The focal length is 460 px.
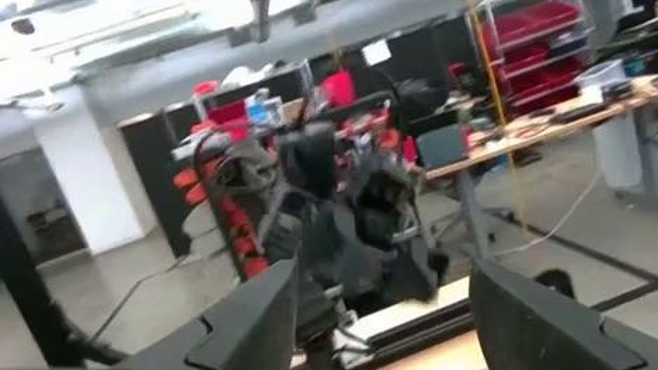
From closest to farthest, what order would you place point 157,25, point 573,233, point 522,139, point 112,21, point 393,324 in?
point 393,324, point 522,139, point 573,233, point 112,21, point 157,25

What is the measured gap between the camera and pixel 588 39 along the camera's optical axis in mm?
5090

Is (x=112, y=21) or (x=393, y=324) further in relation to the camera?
(x=112, y=21)

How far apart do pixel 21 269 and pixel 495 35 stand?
17.296ft

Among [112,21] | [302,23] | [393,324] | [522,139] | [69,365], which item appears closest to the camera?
[69,365]

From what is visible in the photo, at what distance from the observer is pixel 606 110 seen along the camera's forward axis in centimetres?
237.6

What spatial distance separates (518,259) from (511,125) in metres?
0.838

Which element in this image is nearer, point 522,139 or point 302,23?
point 522,139

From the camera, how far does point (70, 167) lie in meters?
5.178

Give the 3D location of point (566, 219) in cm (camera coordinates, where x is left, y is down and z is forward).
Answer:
(-165.9, 24.1, 309.4)

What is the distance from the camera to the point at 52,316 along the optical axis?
657 millimetres

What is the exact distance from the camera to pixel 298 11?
17.078 feet

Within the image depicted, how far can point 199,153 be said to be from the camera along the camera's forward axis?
2621 millimetres

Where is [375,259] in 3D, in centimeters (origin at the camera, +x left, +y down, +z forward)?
(-3.6, 5.8, 34.3)

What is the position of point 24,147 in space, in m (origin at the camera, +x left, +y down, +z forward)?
(3.404, -0.413, 5.088)

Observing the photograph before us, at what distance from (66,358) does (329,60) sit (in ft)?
16.028

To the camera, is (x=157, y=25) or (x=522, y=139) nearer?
(x=522, y=139)

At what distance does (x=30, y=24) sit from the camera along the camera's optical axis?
154.26 inches

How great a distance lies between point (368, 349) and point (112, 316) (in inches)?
152.00

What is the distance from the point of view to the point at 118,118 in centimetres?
517.8

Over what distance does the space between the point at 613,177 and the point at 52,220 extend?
5595mm

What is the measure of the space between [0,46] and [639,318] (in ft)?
17.039

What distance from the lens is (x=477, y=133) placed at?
271.6 cm
